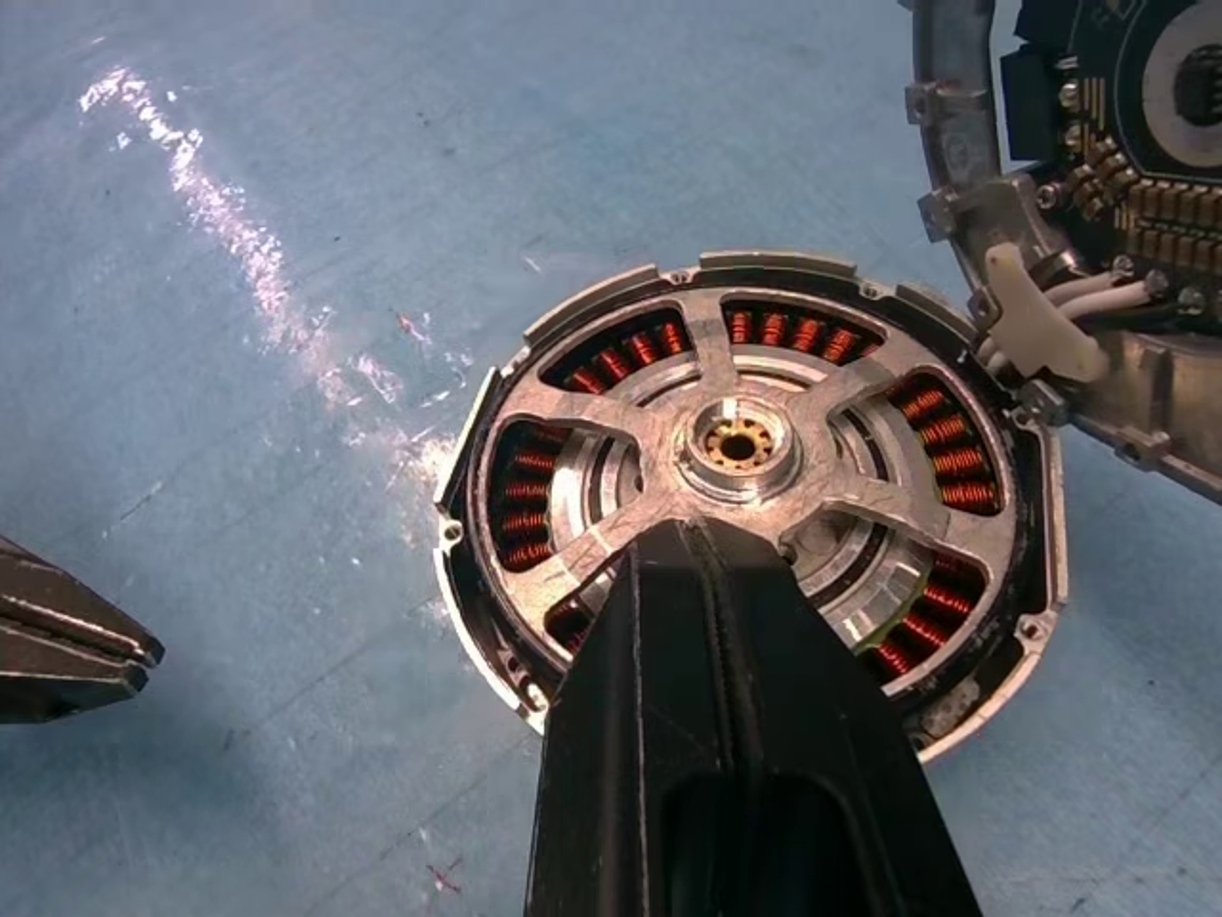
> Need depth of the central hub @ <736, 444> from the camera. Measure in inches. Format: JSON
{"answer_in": 4.6}
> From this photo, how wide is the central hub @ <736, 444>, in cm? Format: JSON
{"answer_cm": 1.7}
